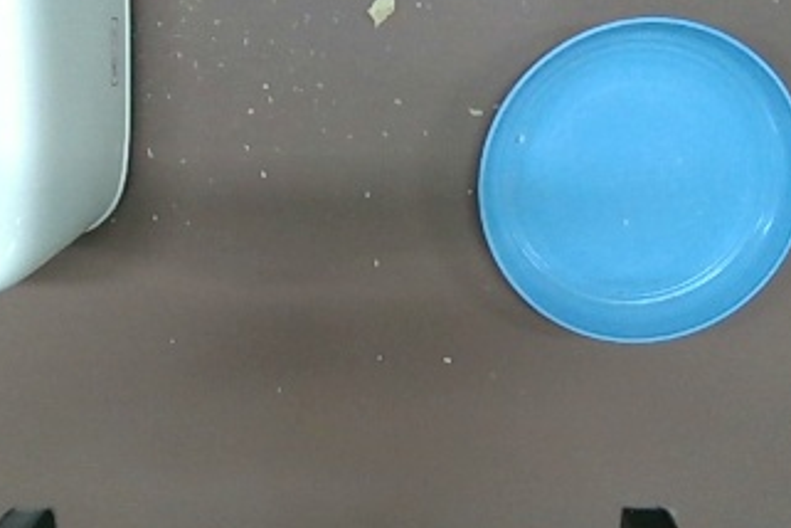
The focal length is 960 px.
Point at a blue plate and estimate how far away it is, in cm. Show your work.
Pixel: (644, 188)
Opposite edges: (643, 20), (643, 341)
Size in pixels = 341 - 20 = 321 px
Real size ~ 19.7 cm
Distance from the camera = focal length * real size / size in pixels = 960 * 19.7 / 321 = 58.9 cm
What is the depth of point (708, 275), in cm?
59.5
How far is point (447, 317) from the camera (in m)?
0.606
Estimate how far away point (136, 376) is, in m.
0.610
